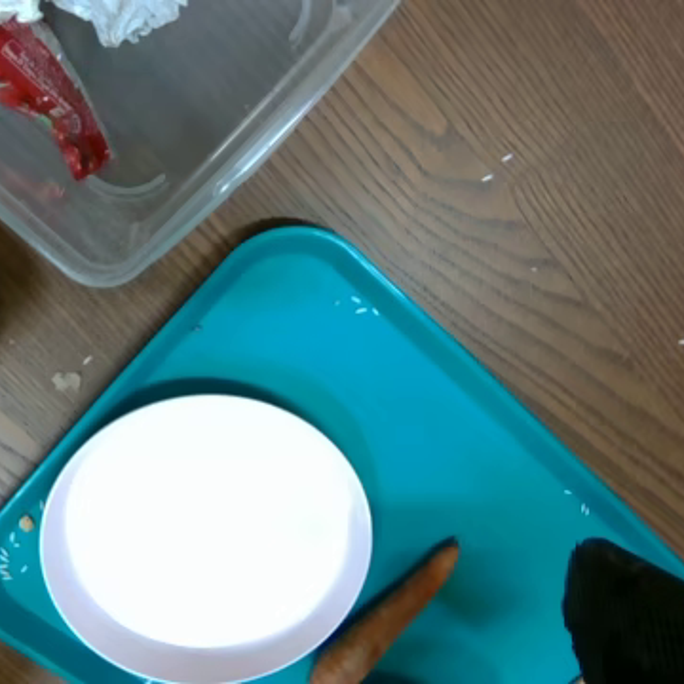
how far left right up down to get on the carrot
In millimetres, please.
75 millimeters right and 242 millimeters down
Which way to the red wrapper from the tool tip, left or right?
Left
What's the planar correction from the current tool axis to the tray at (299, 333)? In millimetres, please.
14 millimeters right and 74 millimeters down
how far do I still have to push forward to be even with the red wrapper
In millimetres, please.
220 millimeters
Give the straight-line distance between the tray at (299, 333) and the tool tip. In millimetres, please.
252 millimeters
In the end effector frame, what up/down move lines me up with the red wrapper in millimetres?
67 millimeters up
